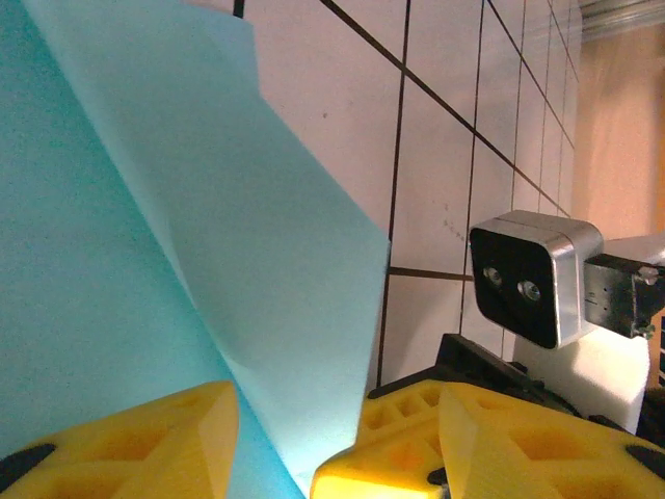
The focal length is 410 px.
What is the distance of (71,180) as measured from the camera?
91 millimetres

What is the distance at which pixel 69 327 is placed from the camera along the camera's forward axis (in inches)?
3.64

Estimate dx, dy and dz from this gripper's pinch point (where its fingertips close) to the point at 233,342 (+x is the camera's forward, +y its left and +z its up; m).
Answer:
(0.025, 0.029, 0.008)

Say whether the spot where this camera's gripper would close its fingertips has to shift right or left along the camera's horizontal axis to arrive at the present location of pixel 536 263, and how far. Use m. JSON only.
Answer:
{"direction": "right", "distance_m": 0.067}

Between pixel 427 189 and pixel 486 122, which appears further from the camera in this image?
pixel 486 122

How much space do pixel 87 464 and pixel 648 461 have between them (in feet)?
0.271

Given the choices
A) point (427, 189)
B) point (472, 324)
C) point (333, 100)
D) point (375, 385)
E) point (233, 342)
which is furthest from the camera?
point (472, 324)

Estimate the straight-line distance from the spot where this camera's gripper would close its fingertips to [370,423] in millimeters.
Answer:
63

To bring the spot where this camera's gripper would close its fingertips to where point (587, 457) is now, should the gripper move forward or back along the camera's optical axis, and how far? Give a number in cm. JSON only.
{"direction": "back", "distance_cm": 3.0}

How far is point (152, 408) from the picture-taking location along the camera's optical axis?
77mm

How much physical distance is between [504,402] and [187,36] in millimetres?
119

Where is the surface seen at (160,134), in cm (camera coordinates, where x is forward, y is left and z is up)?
(10.6, 4.4, 3.1)

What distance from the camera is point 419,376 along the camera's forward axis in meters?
0.166

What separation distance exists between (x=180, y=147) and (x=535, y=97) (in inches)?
15.98

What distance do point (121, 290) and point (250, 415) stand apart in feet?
0.202

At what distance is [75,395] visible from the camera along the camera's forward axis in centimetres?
9.4

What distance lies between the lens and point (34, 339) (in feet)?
0.287

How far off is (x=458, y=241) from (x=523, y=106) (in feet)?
0.618

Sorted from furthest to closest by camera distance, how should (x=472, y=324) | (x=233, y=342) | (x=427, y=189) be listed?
(x=472, y=324) → (x=427, y=189) → (x=233, y=342)

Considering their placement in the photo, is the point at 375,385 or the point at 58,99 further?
the point at 375,385

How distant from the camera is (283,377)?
122 mm

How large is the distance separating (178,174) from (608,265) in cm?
13.1

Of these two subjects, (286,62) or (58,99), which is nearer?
(58,99)

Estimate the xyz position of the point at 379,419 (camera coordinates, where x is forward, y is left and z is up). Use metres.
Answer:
(0.150, -0.018, -0.061)

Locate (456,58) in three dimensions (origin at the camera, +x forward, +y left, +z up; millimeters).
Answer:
(253, -78, 120)

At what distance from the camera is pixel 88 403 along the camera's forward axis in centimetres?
9.6

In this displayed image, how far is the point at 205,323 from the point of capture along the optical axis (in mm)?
119
